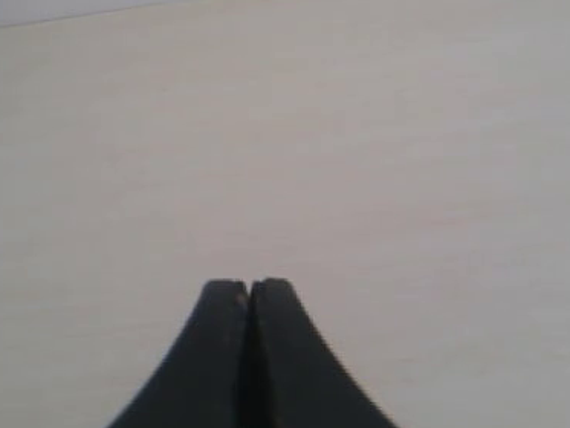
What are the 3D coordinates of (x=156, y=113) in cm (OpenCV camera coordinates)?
(-8.5, -6.6, 49.1)

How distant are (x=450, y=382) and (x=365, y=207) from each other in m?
0.113

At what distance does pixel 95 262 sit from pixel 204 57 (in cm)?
21.1

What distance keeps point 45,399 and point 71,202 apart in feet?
0.434

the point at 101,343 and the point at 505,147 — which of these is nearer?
the point at 101,343

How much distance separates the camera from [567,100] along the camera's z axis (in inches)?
18.06

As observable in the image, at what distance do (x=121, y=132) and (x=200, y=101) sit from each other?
0.058 m

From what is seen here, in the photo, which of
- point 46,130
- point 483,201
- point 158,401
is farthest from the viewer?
point 46,130

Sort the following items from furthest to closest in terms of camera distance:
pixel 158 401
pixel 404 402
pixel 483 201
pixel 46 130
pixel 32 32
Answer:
pixel 32 32 → pixel 46 130 → pixel 483 201 → pixel 404 402 → pixel 158 401

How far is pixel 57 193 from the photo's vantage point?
0.435 metres

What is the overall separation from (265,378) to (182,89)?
17.23 inches

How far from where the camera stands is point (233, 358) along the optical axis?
93 millimetres

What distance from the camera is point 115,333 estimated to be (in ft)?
1.152

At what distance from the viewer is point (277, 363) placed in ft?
0.303

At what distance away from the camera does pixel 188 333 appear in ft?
0.323

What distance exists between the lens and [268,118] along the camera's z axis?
47.4cm

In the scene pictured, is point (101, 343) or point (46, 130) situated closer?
point (101, 343)

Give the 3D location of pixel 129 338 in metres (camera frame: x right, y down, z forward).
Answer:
(-0.071, 0.056, 0.348)

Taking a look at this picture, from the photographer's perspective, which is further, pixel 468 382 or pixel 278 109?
pixel 278 109

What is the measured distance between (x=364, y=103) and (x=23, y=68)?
10.42 inches

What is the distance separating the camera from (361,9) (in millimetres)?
578

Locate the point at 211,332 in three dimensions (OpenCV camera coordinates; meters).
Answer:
(-0.009, 0.015, 0.099)

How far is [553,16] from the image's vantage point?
540 mm
